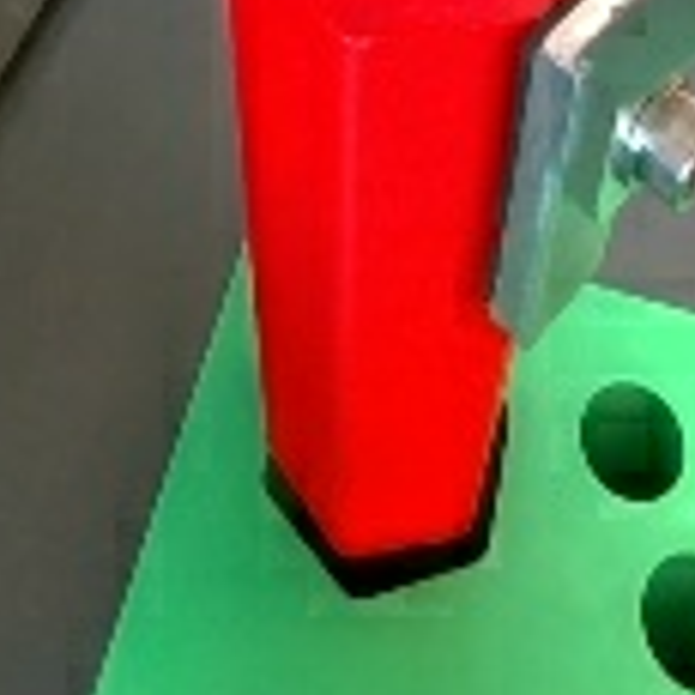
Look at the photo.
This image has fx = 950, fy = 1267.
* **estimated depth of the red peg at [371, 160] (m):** 0.121
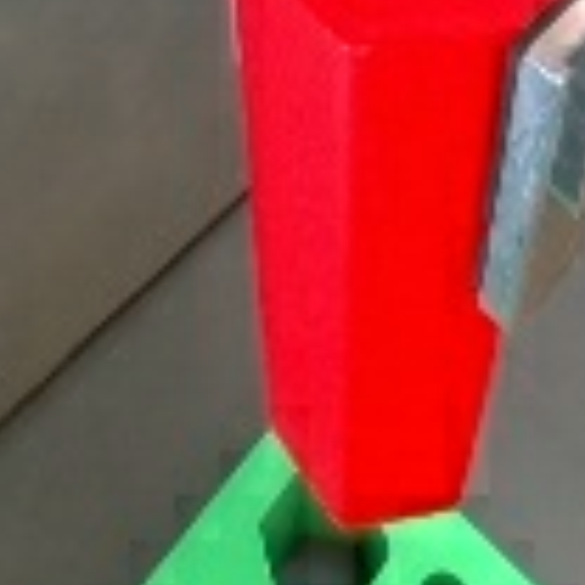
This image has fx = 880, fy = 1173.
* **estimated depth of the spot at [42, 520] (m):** 0.424
